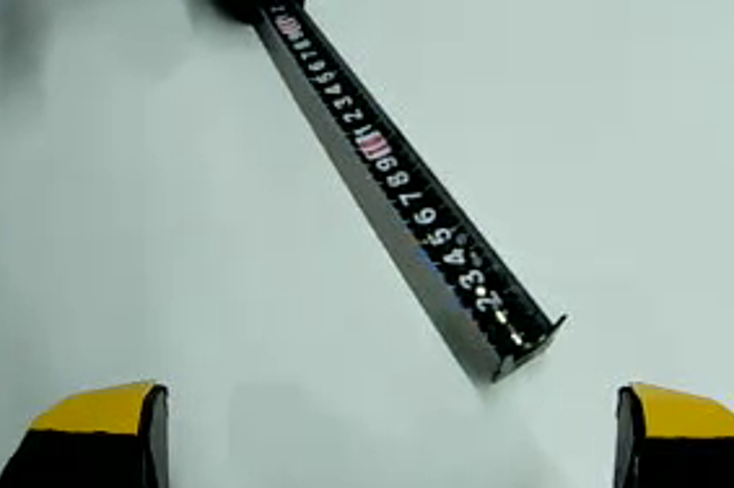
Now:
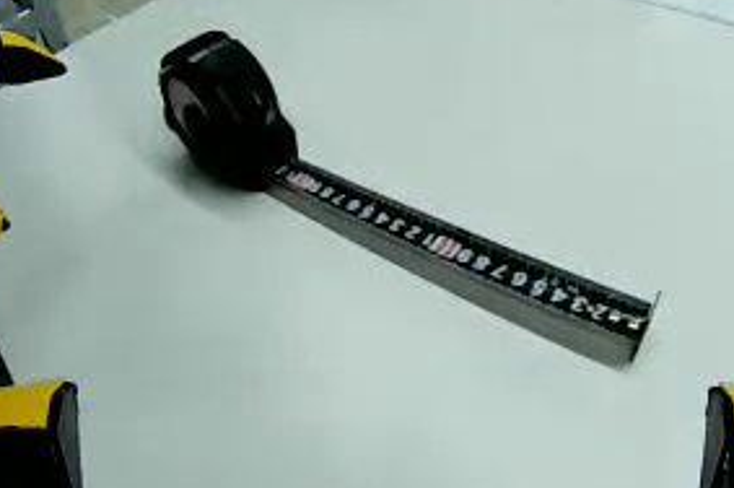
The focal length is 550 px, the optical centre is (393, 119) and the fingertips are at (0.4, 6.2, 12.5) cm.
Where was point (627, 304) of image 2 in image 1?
[525, 309]
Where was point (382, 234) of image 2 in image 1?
[322, 106]
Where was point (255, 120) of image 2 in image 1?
out of view
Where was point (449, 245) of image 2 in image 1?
[379, 145]
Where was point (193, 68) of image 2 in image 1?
out of view
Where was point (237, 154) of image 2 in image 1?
out of view
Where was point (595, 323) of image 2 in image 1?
[473, 312]
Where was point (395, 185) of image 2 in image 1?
[377, 64]
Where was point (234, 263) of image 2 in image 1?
[182, 81]
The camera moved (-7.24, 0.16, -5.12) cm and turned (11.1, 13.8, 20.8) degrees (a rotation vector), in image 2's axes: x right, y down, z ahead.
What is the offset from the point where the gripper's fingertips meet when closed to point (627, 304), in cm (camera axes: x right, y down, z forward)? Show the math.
In image 1: (525, 309)
Lens distortion: too large to triangulate
Depth ≈ 21.2 cm
Right of the camera ≈ 10.1 cm
Down from the camera ≈ 7.9 cm
From the fingertips = (right, down, depth) - fingertips = (10.1, 7.9, 21.2) - (0.4, 6.2, 12.5) = (9.7, 1.7, 8.7) cm
If I closed now, would that point be between the fingertips? no
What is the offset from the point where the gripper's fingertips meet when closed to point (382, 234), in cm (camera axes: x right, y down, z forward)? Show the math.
In image 1: (322, 106)
Lens distortion: small
Corrected for the turn = (322, 106) rotated by (-11.1, -13.8, -20.8) degrees = (200, 268)
Disparity in x = 200 - 382 = -182 px
Pixels from centre = 200 - 393 = -193 px
Depth = (focal length × move right - pixels from centre × move ahead) / disparity = (550 × (-7.24) - (-193) × (-5.12)) / (-182) = (-3982 - 988.16) / (-182) = -4970.16 / (-182) = 27.3 cm
Right of the camera = (x - centre x) × depth / focal length = (382 - 393) × 27.3 / 550 = -0.5 cm
Down from the camera = (y - centre y) × depth / focal length = (234 - 119) × 27.3 / 550 = 5.7 cm
From the fingertips = (right, down, depth) - fingertips = (-0.5, 5.7, 27.3) - (0.4, 6.2, 12.5) = (-0.9, -0.5, 14.8) cm
If I closed now, would that point be between the fingertips? no
